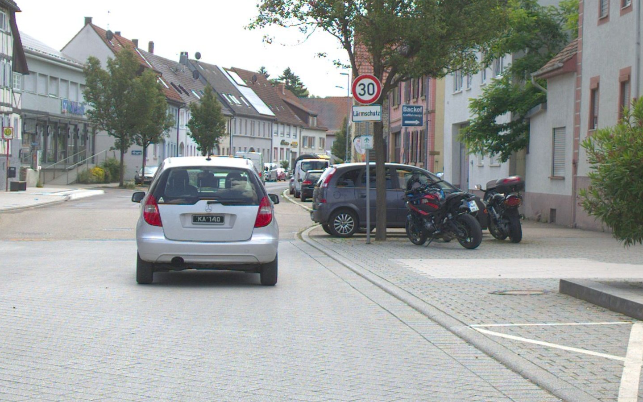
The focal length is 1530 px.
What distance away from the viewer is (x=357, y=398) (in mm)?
9803

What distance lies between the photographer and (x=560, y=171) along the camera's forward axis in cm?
4358

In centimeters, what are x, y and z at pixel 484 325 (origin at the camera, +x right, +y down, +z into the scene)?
(148, 112, 1385)

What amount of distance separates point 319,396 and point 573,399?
5.33 feet

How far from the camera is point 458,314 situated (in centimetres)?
1497

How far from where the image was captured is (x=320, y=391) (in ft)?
33.2

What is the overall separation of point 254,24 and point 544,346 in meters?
19.2

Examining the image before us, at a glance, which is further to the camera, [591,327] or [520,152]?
[520,152]

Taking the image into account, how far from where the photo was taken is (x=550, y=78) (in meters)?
45.8

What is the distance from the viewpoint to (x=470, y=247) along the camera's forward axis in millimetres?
27319

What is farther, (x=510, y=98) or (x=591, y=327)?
(x=510, y=98)

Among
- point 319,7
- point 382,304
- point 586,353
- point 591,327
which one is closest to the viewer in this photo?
point 586,353

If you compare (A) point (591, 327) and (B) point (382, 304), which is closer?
(A) point (591, 327)

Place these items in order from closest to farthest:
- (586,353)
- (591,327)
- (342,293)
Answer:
(586,353) → (591,327) → (342,293)

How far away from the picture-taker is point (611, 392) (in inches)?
385

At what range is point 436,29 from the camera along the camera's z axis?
1119 inches

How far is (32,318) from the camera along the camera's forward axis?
1425cm

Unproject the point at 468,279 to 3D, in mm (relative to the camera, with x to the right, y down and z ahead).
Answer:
(1886, 1008, 19651)

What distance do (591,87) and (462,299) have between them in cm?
2432

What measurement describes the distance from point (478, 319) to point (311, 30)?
1777 centimetres

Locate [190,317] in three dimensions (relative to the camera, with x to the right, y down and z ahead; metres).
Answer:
(-1.26, 1.11, 14.70)

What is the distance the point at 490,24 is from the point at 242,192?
43.0 ft

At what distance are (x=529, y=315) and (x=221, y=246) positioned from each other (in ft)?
15.4
